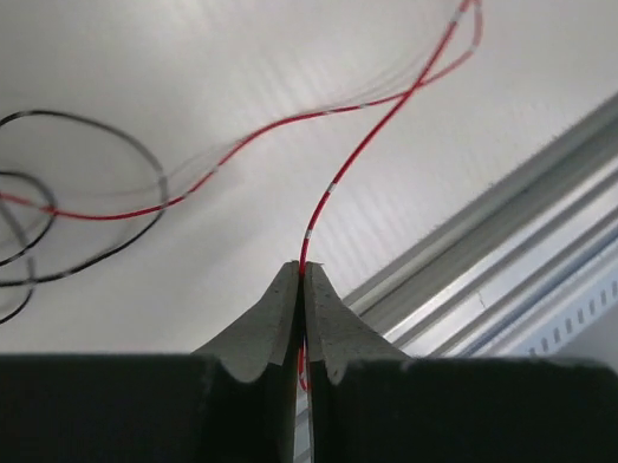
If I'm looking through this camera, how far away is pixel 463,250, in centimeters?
26.1 centimeters

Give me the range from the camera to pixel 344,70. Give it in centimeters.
18.1 centimeters

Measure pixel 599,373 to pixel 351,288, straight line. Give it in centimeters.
20.2 centimeters

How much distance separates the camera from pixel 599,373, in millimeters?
33 millimeters

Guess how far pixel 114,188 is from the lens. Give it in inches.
6.5 inches

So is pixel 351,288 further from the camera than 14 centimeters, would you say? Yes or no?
Yes

